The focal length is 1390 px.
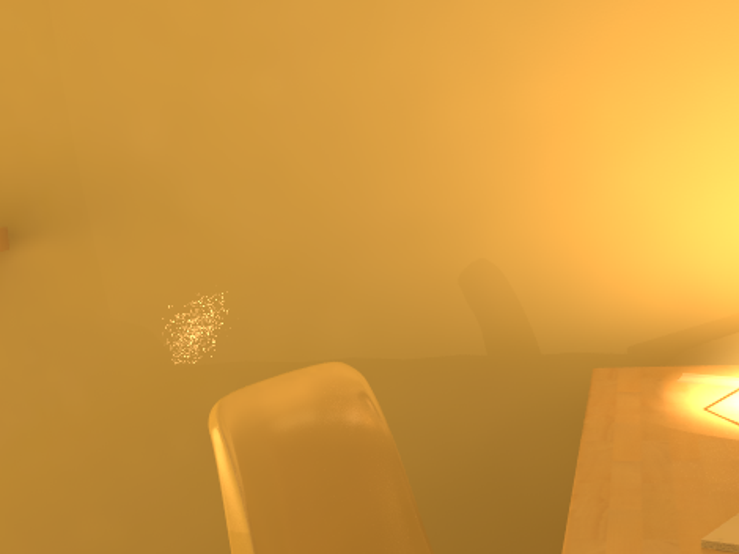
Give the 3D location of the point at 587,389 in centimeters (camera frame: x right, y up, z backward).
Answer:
(36, -19, -229)

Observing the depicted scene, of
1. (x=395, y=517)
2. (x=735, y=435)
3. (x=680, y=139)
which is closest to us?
(x=735, y=435)

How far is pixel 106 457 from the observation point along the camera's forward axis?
8.10 ft

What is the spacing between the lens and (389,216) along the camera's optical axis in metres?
2.32

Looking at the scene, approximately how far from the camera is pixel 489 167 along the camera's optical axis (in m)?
2.28

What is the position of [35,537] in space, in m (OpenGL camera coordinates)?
(-0.61, -0.48, -2.51)

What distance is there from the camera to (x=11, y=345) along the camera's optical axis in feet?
8.13

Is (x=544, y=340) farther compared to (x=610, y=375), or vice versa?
(x=544, y=340)

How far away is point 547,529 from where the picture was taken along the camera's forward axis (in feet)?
7.66

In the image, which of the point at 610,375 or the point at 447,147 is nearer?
the point at 610,375

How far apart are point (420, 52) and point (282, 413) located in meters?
0.72

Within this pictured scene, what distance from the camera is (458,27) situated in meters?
2.27

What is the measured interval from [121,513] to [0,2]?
3.01 feet

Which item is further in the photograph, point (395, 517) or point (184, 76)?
point (184, 76)

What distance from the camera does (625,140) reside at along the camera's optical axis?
2.24m

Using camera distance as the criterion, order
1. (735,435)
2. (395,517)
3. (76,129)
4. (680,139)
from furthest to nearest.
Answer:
1. (76,129)
2. (680,139)
3. (395,517)
4. (735,435)

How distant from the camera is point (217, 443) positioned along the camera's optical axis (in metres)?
1.72

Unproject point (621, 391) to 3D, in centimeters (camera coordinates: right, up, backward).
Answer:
(36, -16, -199)

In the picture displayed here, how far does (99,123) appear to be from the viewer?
7.86 feet

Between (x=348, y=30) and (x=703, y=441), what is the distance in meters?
0.97

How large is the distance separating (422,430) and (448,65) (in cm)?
61

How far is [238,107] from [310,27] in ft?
0.59

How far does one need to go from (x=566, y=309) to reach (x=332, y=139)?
48 cm
